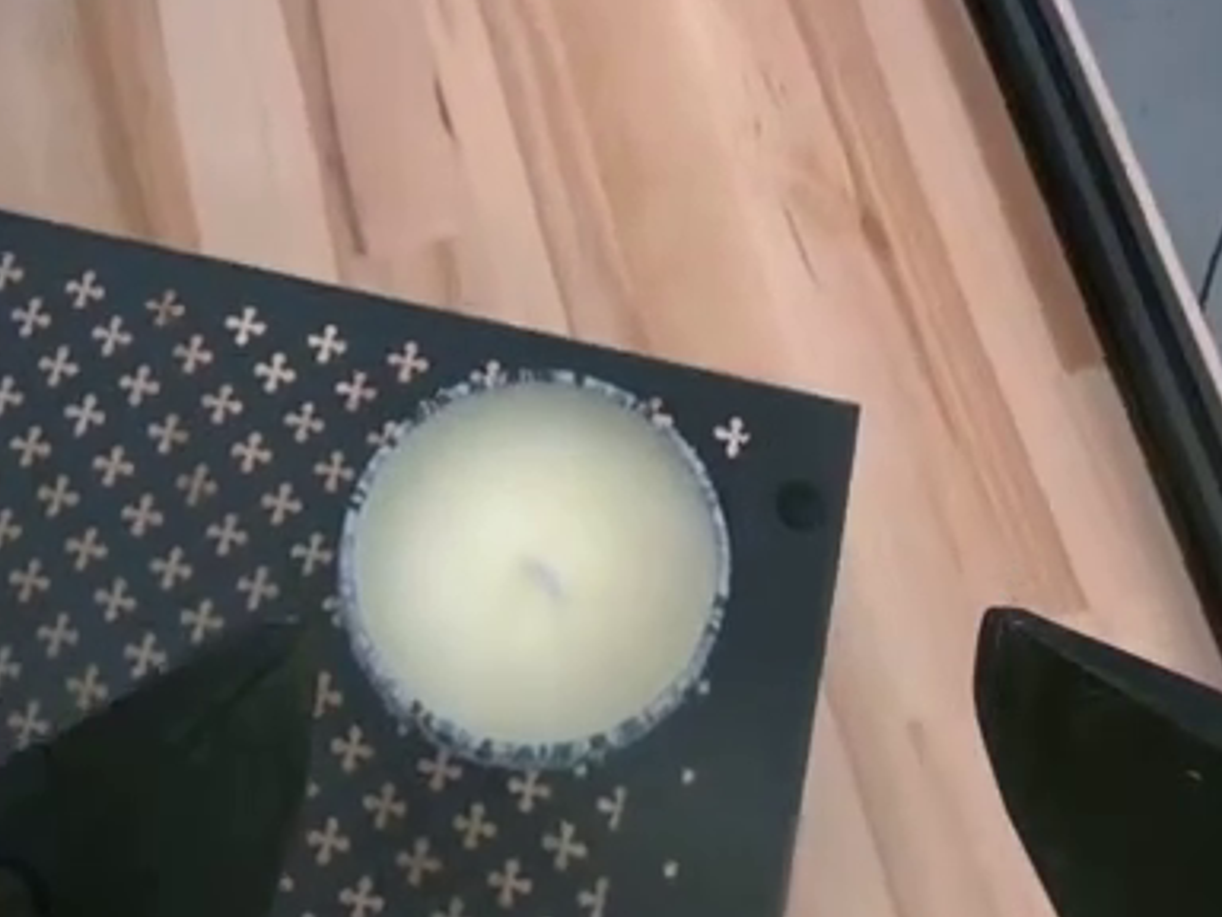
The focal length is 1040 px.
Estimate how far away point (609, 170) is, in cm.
36.3
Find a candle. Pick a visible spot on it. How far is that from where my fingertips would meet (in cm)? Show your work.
Where the fingertips would meet: at (656, 654), depth ≈ 10.9 cm
Candle: at (536, 546), depth ≈ 15.9 cm
Ahead = object depth - fingertip depth = 15.9 - 10.9 = 5.0 cm
Right of the fingertips ≈ -1.4 cm
Down from the fingertips ≈ -0.8 cm
Total distance = √(ahead² + right² + down²) = √(5.0² + (-1.4)² + (-0.8)²) = 5.3 cm
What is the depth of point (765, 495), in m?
0.197
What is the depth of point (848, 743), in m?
0.321
